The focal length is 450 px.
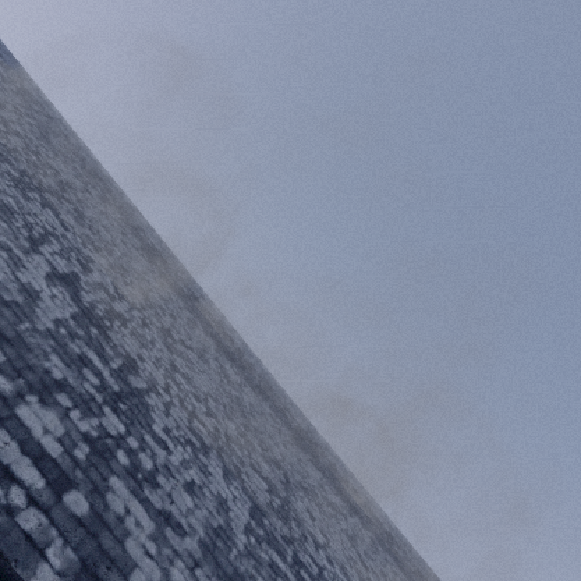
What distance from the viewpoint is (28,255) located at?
7.92 m

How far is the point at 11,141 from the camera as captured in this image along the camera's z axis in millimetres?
10277

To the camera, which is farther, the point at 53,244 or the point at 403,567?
the point at 403,567

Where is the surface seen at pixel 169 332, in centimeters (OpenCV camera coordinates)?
(-285, 101, 1037)

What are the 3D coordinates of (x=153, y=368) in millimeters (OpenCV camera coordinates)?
(-2732, 1577, 8804)

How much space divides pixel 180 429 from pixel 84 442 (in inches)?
88.8

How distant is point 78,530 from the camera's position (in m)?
5.17

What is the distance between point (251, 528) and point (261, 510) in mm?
656

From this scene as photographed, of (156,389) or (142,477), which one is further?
(156,389)

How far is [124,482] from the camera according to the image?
6202 millimetres

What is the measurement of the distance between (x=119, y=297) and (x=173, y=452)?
3.69m

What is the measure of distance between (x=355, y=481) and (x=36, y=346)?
9.83 meters

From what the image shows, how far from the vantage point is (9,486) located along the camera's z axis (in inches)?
192

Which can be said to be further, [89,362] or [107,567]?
[89,362]

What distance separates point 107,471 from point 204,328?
630cm

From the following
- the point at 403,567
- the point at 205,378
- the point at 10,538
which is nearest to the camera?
the point at 10,538

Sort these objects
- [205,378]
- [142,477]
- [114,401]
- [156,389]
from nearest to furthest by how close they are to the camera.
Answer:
1. [142,477]
2. [114,401]
3. [156,389]
4. [205,378]

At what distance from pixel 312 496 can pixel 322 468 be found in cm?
170

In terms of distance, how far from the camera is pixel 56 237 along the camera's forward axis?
29.8 feet

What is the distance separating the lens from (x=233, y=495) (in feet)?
26.7

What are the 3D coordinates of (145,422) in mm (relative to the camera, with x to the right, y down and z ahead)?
(-2471, 2264, 7463)

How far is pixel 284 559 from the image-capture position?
8.03 m

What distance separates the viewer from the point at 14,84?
12.7 m
